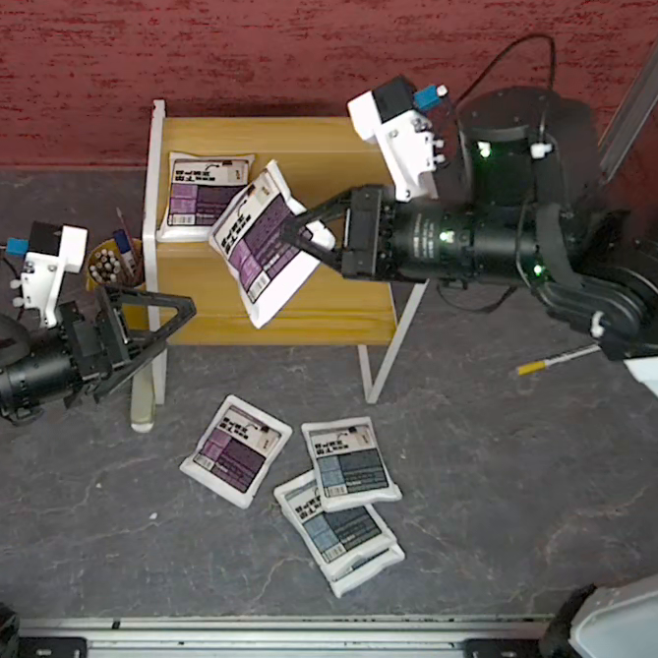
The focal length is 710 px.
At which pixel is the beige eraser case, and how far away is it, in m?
(143, 387), 0.928 m
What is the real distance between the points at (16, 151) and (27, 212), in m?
0.125
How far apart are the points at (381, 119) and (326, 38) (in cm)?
58.4
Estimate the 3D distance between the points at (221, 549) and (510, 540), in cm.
34.6
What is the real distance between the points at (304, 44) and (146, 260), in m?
0.520
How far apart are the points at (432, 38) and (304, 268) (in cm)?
65.2
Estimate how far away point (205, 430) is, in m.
0.930
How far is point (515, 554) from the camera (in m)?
0.846
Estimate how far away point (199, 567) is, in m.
0.834
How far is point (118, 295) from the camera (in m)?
0.528
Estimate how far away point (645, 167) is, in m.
1.138
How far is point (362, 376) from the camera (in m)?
0.994
